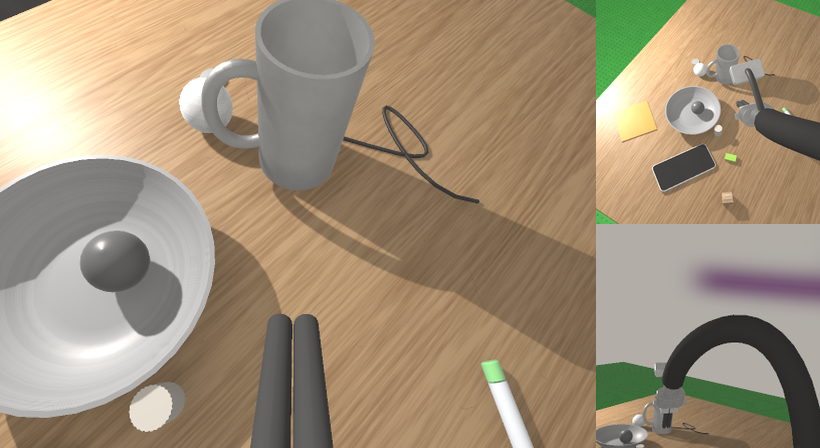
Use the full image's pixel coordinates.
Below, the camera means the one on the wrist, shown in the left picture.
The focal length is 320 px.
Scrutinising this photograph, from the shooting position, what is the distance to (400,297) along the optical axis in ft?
0.789

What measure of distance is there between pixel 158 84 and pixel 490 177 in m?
0.316

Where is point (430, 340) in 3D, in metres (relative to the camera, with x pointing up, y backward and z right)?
(-0.084, -0.230, 0.095)

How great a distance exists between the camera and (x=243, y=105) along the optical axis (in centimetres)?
30.0

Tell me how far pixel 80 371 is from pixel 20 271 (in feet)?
0.274

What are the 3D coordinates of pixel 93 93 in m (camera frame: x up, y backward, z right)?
(0.116, -0.289, -0.184)

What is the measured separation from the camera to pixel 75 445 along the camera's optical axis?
18.6cm

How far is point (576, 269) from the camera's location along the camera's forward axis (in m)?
0.264

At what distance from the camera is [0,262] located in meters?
0.209

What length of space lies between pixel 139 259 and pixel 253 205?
0.310 feet

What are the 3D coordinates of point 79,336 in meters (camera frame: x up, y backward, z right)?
(-0.073, -0.206, -0.142)

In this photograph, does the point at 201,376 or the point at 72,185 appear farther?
the point at 72,185

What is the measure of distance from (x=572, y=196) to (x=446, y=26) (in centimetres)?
22.9

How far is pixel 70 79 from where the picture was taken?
0.293 meters

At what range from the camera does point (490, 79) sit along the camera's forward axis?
0.345m

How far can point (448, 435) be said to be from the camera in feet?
0.678

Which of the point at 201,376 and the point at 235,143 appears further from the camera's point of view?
the point at 235,143

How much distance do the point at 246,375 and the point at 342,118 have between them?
0.176 m

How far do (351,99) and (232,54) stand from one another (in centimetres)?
19.0

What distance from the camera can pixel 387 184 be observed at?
0.280 m
